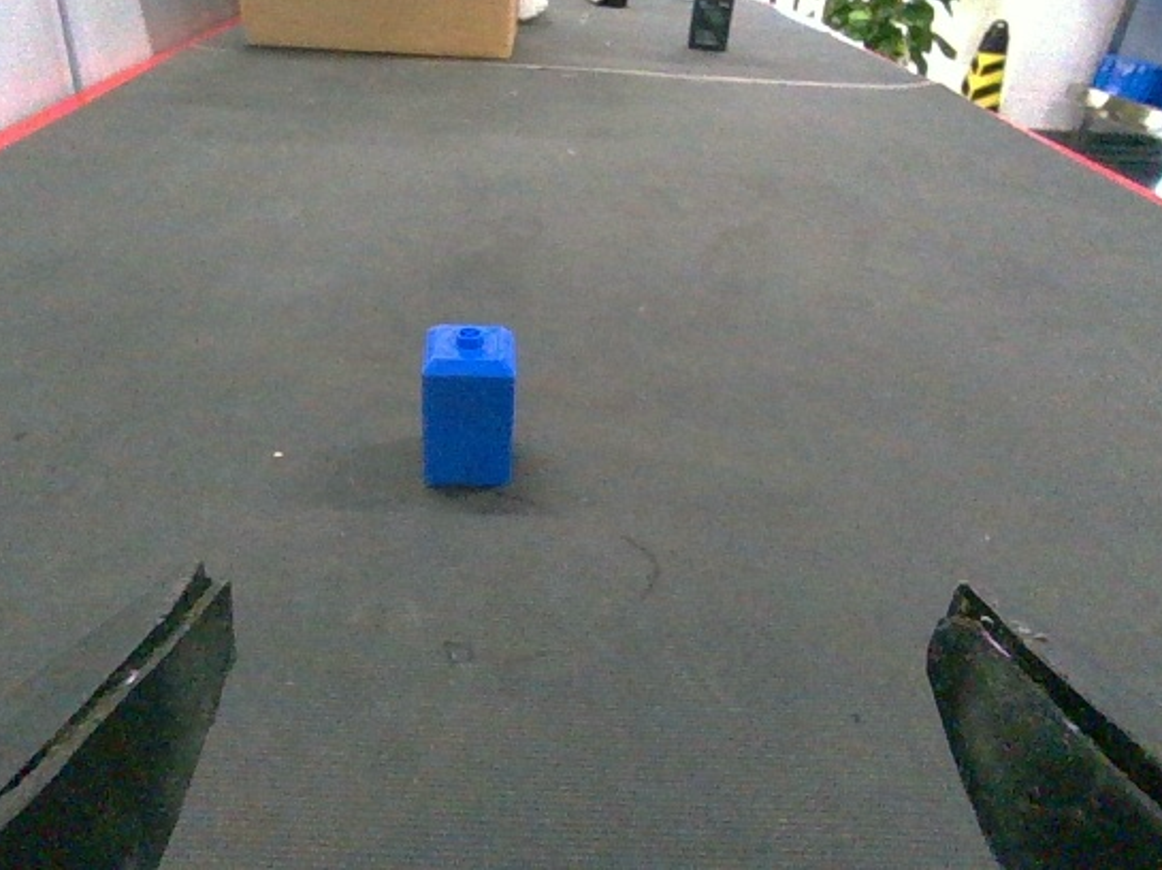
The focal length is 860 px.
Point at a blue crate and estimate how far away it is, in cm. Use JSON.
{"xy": [467, 359], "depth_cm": 42.2}
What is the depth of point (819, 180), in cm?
96.9
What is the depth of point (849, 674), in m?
0.358
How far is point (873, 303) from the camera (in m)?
0.686
